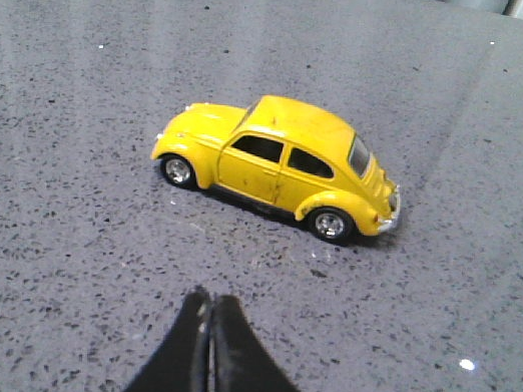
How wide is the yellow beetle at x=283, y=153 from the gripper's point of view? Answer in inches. 1.8 in
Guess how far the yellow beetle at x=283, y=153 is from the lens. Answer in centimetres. 19.5 cm
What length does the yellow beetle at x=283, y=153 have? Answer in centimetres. 10.6 cm
